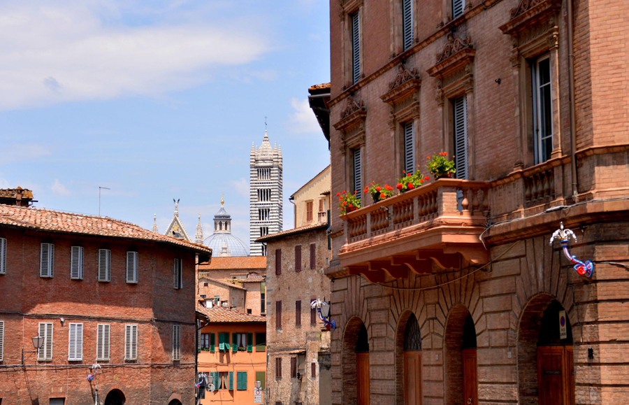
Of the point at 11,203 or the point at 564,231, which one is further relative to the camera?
the point at 11,203

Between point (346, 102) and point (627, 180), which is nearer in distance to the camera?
point (627, 180)

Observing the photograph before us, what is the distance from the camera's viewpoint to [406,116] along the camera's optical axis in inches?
915

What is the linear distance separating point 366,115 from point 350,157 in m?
1.91

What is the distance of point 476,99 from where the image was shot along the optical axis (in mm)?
19703

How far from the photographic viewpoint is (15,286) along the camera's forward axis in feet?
132

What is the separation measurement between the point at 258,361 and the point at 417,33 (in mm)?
58306

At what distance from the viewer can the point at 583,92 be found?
52.2 feet

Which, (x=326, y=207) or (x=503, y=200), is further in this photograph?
(x=326, y=207)

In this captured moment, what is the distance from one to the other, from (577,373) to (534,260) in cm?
242

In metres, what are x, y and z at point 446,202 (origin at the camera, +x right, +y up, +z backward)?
(2.73, 0.00, -18.56)

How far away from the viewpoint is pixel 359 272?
23734mm

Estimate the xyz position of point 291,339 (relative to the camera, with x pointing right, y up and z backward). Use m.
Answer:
(-1.63, -9.82, -64.50)

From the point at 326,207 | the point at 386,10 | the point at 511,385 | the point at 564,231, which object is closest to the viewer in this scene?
the point at 564,231

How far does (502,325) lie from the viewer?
59.5 ft

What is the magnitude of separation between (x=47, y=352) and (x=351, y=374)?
780 inches

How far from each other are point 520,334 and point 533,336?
258 mm

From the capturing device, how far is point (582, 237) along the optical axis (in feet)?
51.2

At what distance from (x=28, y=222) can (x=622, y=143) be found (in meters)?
31.5

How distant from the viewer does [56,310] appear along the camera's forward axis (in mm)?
41938

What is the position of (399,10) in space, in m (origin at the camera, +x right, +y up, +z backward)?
(2.26, 5.09, -23.94)

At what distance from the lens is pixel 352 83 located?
1078 inches

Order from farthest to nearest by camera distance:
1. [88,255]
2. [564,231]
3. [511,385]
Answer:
1. [88,255]
2. [511,385]
3. [564,231]
